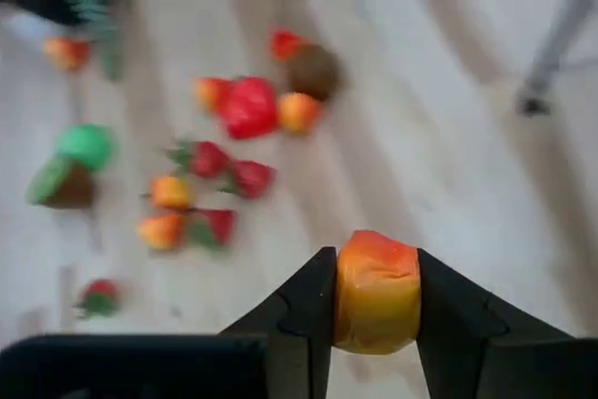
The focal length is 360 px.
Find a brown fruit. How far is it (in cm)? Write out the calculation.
Location: (311, 65)
Opposite edges: (287, 61), (340, 80)
Apparent size = sqrt((340 - 287)**2 + (80 - 61)**2) = 56 px
Real size ~ 4.9 cm
Distance = focal length * real size / apparent size = 360 * 4.9 / 56 = 31.5 cm
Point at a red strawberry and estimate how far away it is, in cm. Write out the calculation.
Location: (100, 294)
Opposite edges: (95, 279), (99, 315)
Apparent size = sqrt((99 - 95)**2 + (315 - 279)**2) = 36 px
Real size ~ 2.9 cm
Distance = focal length * real size / apparent size = 360 * 2.9 / 36 = 29.0 cm
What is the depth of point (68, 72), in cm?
39.0
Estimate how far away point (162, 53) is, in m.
0.375
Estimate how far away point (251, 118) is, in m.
0.312
